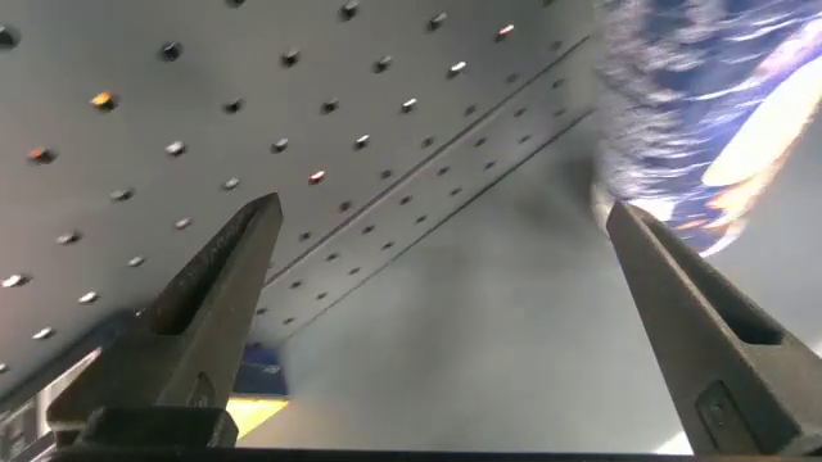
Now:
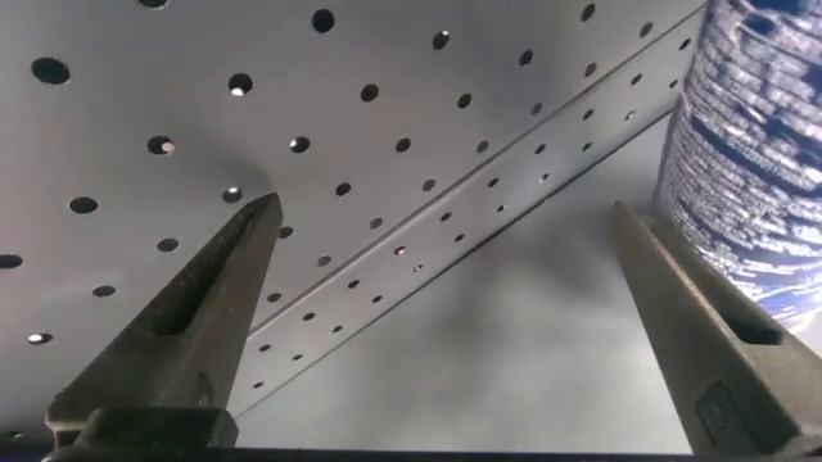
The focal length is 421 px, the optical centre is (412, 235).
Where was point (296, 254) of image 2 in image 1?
[317, 200]
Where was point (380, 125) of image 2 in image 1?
[388, 91]
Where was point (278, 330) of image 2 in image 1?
[305, 269]
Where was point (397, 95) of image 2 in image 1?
[400, 67]
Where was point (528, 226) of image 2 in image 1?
[514, 182]
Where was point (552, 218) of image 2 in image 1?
[535, 175]
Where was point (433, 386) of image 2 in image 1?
[436, 316]
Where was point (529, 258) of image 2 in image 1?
[515, 208]
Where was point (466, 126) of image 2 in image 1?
[456, 92]
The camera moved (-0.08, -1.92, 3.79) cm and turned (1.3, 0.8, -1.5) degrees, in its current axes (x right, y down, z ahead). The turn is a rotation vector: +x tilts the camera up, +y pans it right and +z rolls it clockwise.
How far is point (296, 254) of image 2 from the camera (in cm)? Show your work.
Match in image 1: (317, 200)
Lens distortion: small
With the camera's turn undone = (317, 200) rotated by (-1.3, -0.8, 1.5) degrees = (312, 207)
Shift in y = 207 − 254 = -47 px
Pixels from centre = 207 − 235 = -28 px
Depth = (focal length × move down − pixels from centre × move ahead) / shift = (421 × (-1.92) − (-28) × 3.79) / (-47) = (-808.32 − (-106.12)) / (-47) = -702.2 / (-47) = 14.9 cm
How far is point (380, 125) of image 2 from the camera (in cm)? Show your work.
Match in image 1: (388, 91)
Lens distortion: small
With the camera's turn undone = (388, 91) rotated by (-1.3, -0.8, 1.5) degrees = (386, 101)
Shift in y = 101 − 125 = -24 px
Pixels from centre = 101 − 235 = -134 px
Depth = (focal length × move down − pixels from centre × move ahead) / shift = (421 × (-1.92) − (-134) × 3.79) / (-24) = (-808.32 − (-507.86)) / (-24) = -300.46 / (-24) = 12.5 cm
